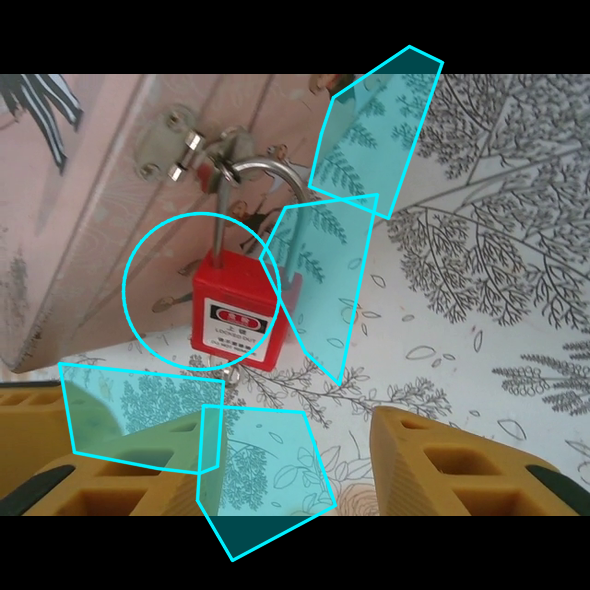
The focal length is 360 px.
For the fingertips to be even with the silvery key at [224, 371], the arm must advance 0.09 meters.
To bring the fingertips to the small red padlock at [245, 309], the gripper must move 0.02 meters left, 0.01 meters up and 0.05 meters forward.
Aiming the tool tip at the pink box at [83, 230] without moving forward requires 0.06 meters left and 0.04 meters up.
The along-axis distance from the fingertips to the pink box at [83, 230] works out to 0.04 meters.
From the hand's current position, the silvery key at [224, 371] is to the left.
